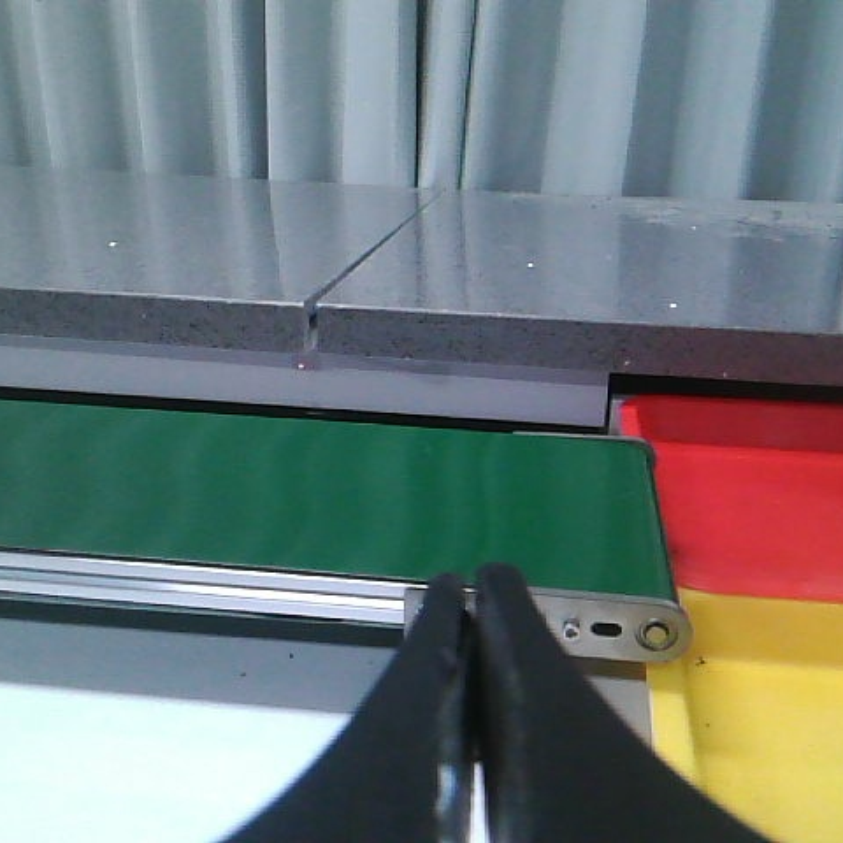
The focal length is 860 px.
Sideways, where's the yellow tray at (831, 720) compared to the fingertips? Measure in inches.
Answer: Right: 6.0 inches
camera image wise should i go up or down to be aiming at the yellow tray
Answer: Down
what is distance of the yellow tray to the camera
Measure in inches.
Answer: 14.7 inches
